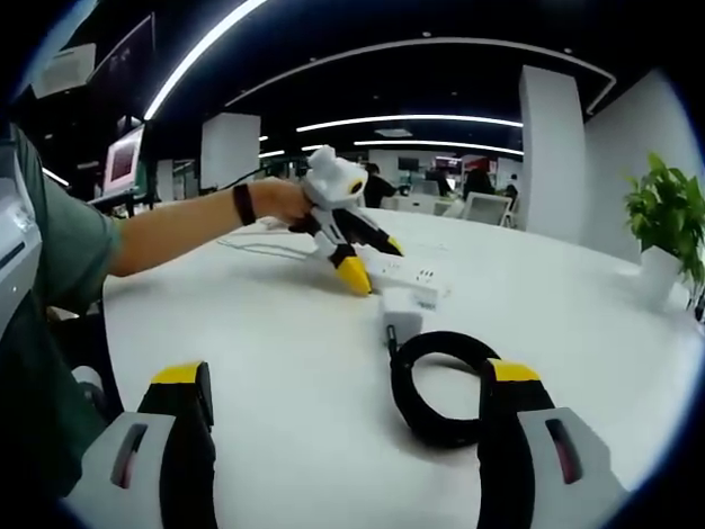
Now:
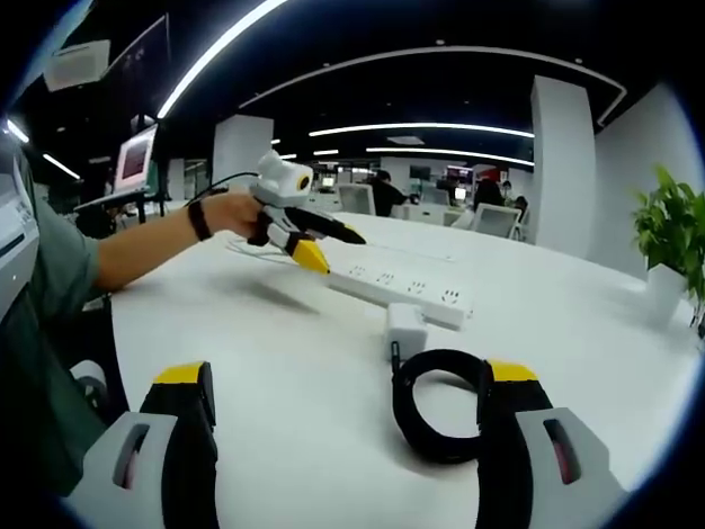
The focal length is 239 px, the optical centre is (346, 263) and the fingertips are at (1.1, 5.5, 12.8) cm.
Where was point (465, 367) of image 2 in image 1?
[466, 351]
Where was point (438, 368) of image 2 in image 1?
[437, 351]
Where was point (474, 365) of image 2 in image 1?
[475, 348]
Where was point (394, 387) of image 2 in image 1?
[393, 371]
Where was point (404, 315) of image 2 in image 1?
[398, 299]
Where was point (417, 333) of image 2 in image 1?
[412, 316]
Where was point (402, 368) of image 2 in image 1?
[399, 351]
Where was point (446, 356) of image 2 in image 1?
[444, 339]
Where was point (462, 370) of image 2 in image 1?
[462, 354]
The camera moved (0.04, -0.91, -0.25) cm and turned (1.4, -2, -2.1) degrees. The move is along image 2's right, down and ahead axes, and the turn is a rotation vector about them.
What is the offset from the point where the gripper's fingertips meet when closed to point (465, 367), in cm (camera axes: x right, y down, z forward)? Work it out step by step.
Match in image 1: (466, 351)
Lens distortion: too large to triangulate
Depth ≈ 16.4 cm
Right of the camera ≈ 9.8 cm
Down from the camera ≈ 8.5 cm
Offset = (right, down, depth) − fingertips = (9.8, 8.5, 16.4) − (1.1, 5.5, 12.8) = (8.7, 3.0, 3.6) cm
Between the fingers? no
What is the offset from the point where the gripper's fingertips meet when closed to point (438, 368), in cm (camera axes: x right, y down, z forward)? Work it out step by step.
Match in image 1: (437, 351)
Lens distortion: too large to triangulate
Depth ≈ 17.0 cm
Right of the camera ≈ 7.5 cm
Down from the camera ≈ 8.6 cm
Offset = (right, down, depth) − fingertips = (7.5, 8.6, 17.0) − (1.1, 5.5, 12.8) = (6.4, 3.1, 4.2) cm
Between the fingers? no
